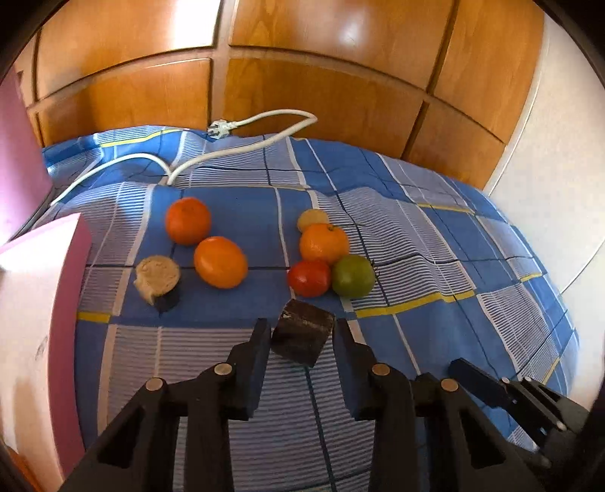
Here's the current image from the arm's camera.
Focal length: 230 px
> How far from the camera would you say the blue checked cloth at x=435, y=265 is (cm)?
That's 22.8 centimetres.
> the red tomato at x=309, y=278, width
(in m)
Something like 0.031 metres.
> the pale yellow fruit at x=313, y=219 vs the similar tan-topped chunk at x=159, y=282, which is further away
The pale yellow fruit.
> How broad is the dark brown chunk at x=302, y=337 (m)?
It measures about 0.028 metres.
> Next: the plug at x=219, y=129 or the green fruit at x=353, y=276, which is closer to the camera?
The green fruit is closest.
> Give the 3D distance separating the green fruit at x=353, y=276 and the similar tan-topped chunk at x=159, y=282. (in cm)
Roughly 13.3 centimetres in a straight line.
